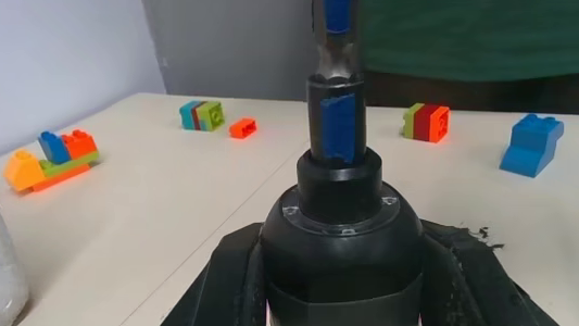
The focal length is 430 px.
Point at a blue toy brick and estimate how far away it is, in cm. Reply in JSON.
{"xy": [53, 146], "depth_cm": 47.1}
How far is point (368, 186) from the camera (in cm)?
7.6
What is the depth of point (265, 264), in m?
0.082
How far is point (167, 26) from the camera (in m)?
0.774
